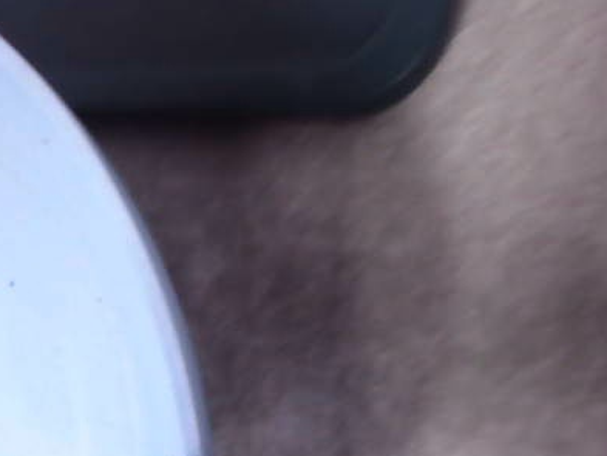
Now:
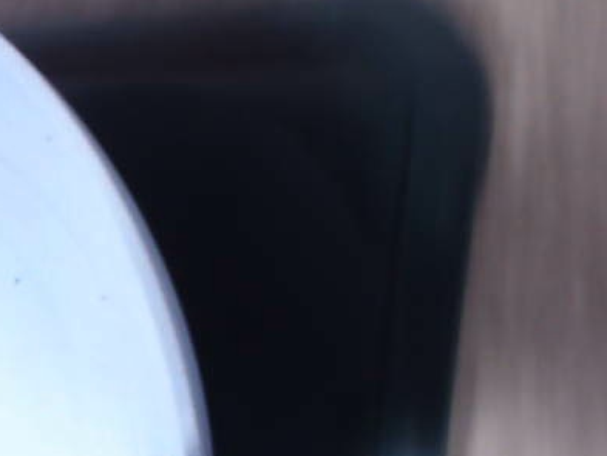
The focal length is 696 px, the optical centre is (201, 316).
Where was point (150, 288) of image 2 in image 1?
moved
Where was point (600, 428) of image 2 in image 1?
out of view
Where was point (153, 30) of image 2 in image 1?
out of view
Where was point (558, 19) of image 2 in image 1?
out of view
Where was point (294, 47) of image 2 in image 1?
out of view
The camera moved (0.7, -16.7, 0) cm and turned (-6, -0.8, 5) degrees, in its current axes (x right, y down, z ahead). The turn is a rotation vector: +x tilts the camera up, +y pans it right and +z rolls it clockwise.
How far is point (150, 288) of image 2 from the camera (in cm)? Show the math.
In image 1: it moved, so can't triangulate
Estimated depth ≈ 10.2 cm
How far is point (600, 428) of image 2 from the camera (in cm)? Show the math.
In image 1: out of view, so can't triangulate
Estimated depth ≈ 12.4 cm
